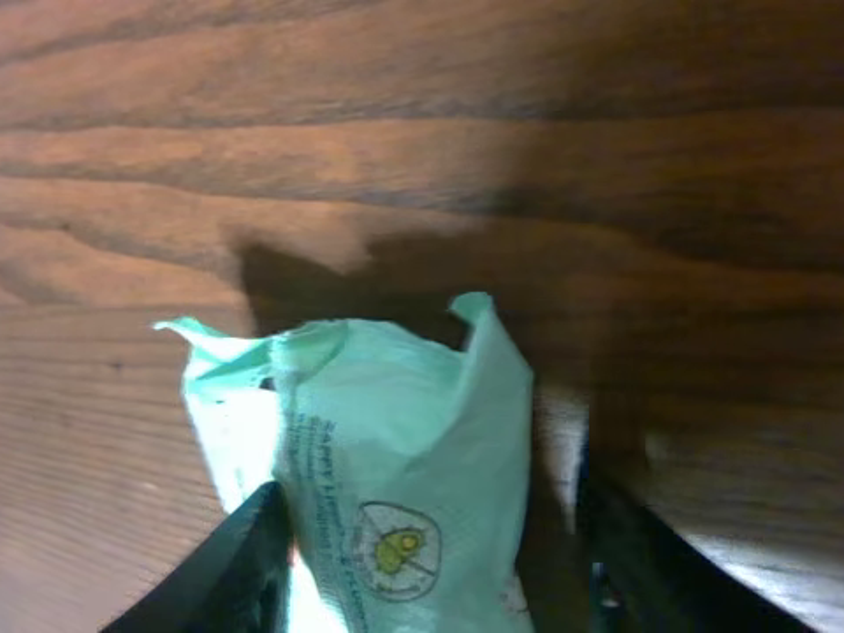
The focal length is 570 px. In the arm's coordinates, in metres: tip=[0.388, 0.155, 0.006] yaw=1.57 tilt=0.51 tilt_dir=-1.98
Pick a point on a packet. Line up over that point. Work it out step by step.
Packet: pixel (385, 458)
Spot straight below the gripper: (413, 523)
Gap right in the picture ≈ 0.003 m
Gap up in the picture ≈ 0.019 m
Picture right, in the arm's axes = (cos(yaw), sin(yaw)) = (cos(1.57), sin(1.57)) = (0.001, 1.000)
Picture up, in the arm's axes = (-sin(yaw), cos(yaw)) = (-1.000, 0.001)
Move = gap right · picture right + gap up · picture up = 0.003 · (0.001, 1.000) + 0.019 · (-1.000, 0.001) = (-0.019, 0.003) m
Target = tip + move = (0.388, 0.155) + (-0.019, 0.003) = (0.369, 0.158) m
Length of the move = √((-0.019)² + 0.003²) = 0.019 m
Lined up before moving (within 0.02 m)? 0.019 < 0.02, so yes
